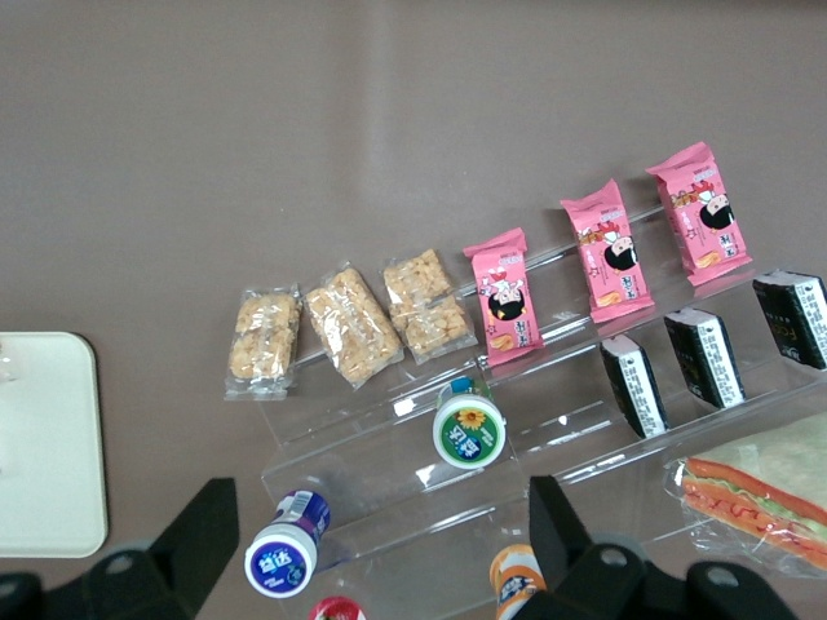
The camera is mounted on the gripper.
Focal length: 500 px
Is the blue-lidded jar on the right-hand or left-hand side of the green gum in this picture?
Left.

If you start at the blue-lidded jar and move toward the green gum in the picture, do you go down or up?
Up.

